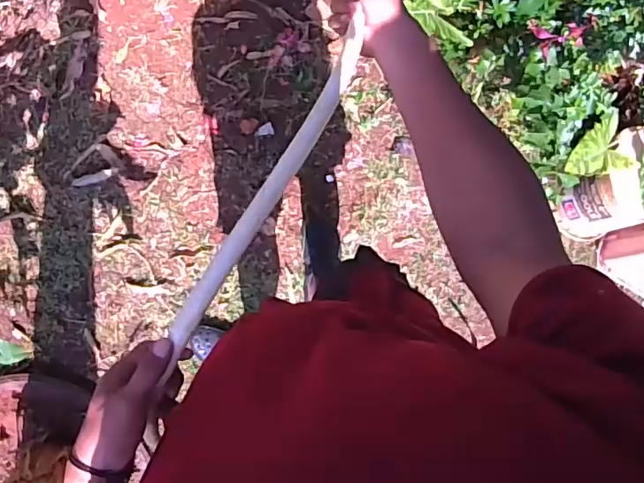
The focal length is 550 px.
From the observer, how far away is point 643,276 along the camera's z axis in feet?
5.253

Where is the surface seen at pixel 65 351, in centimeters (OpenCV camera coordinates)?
(-74.9, 35.4, 148.1)

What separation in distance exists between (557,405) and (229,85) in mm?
1477

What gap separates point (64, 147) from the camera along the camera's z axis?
148.2 centimetres

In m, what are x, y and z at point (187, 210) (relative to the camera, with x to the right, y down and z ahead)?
(-0.388, -0.087, 1.535)

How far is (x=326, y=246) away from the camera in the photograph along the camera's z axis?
1511 millimetres

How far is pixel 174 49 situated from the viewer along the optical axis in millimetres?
1523

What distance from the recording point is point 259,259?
1.547 meters

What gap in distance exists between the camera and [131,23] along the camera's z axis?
1.527 meters

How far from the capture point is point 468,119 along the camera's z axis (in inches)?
17.95

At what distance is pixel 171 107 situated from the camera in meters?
1.546

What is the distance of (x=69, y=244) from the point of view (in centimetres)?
147.0

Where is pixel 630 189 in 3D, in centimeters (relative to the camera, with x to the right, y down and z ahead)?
(87.2, -10.7, 134.2)
